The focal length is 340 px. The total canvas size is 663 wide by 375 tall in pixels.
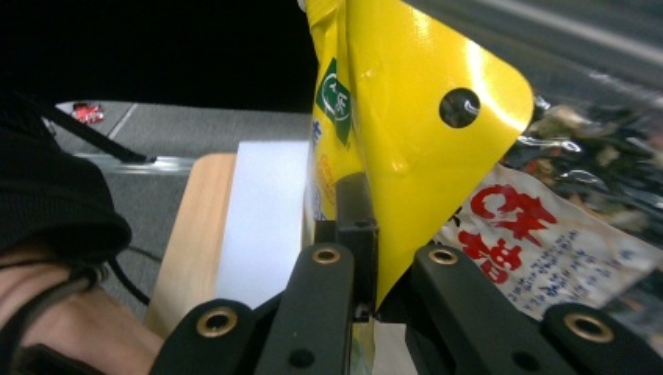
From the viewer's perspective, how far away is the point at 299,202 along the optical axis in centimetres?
34.3

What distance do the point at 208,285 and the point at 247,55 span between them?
1.021 meters

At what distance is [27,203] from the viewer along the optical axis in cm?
17.6

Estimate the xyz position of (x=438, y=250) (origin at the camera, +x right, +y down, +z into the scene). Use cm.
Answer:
(2.4, 1.4, 7.6)

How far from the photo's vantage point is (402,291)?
0.084 metres

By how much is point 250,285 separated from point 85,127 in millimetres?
1270

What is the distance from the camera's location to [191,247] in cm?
31.9

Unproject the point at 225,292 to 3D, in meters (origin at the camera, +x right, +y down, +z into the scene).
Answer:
(-0.084, 0.085, 0.273)

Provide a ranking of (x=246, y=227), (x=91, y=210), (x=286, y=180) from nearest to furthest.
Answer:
(x=91, y=210)
(x=246, y=227)
(x=286, y=180)

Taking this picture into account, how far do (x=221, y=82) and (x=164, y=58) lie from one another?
0.626 feet

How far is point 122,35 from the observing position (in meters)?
1.047

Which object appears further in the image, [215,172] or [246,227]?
[215,172]

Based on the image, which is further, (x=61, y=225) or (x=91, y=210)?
(x=91, y=210)

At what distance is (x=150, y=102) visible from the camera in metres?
1.262

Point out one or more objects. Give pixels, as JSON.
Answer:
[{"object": "yellow pouch", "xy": [407, 117]}]

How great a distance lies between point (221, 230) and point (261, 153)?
0.338ft

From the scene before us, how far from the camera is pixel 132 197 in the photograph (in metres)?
1.175

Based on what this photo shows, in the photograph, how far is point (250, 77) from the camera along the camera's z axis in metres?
1.210
